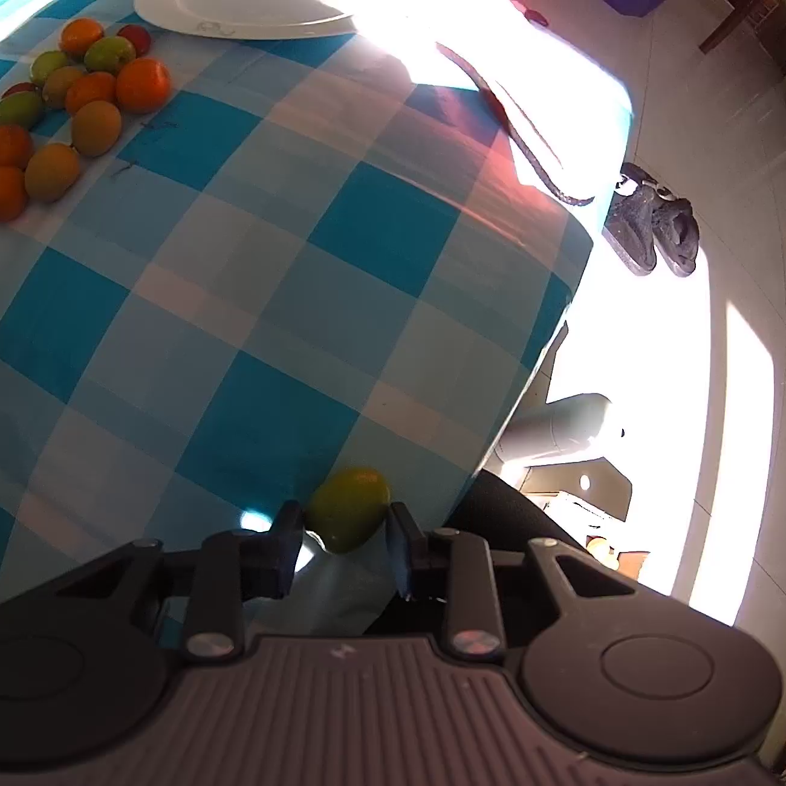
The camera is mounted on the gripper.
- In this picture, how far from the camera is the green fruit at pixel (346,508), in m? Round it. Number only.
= 0.14
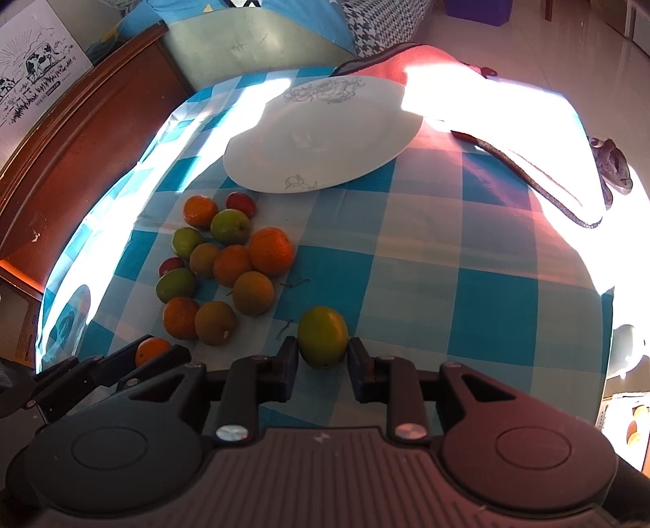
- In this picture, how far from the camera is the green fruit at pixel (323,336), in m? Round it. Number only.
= 0.14
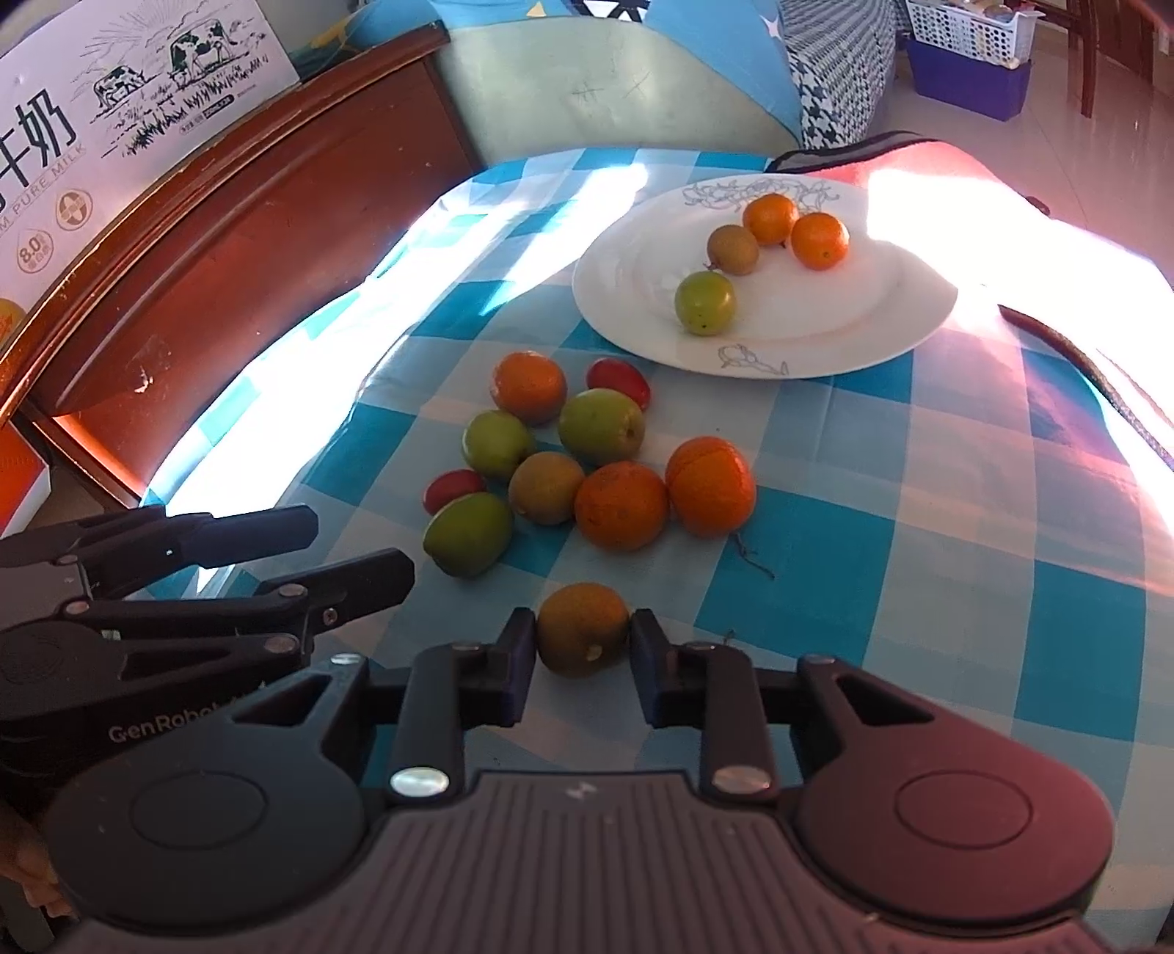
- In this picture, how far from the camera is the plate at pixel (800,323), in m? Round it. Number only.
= 0.22
